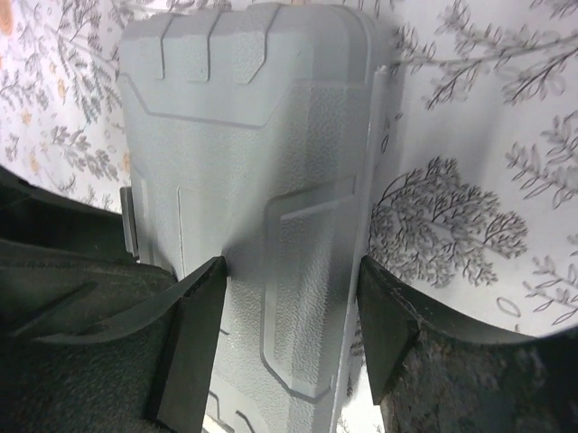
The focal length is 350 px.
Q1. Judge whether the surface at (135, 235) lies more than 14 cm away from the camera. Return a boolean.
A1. True

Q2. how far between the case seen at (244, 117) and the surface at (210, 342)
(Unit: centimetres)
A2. 7.8 cm

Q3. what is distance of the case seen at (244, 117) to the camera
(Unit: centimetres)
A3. 12.3 cm

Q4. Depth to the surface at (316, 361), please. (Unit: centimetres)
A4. 14.0 cm

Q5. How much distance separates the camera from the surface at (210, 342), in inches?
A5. 4.7 in

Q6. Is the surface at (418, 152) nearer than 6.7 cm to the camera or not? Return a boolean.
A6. False

